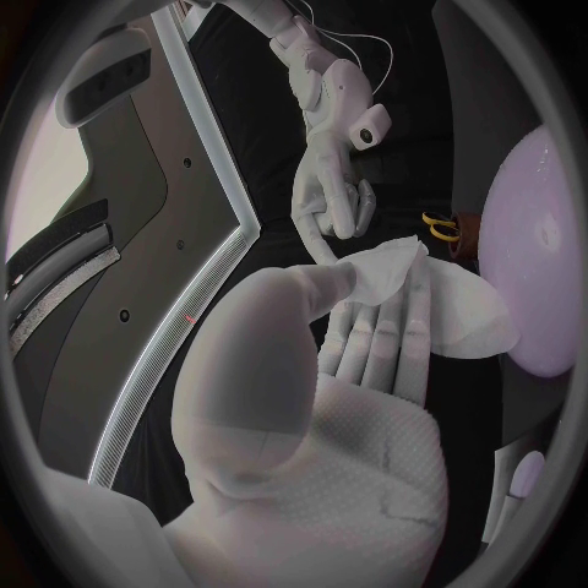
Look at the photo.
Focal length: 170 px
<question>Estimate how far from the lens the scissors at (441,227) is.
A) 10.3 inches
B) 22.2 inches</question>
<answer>A</answer>
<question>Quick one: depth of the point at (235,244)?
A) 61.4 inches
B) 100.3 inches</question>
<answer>A</answer>
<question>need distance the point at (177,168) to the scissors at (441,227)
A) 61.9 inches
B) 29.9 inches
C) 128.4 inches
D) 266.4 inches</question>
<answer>A</answer>
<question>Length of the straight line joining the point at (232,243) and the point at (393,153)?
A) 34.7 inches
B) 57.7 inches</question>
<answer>B</answer>
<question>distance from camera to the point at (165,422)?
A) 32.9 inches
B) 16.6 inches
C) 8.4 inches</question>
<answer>A</answer>
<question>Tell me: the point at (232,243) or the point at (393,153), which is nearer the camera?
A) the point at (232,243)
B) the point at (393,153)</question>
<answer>B</answer>
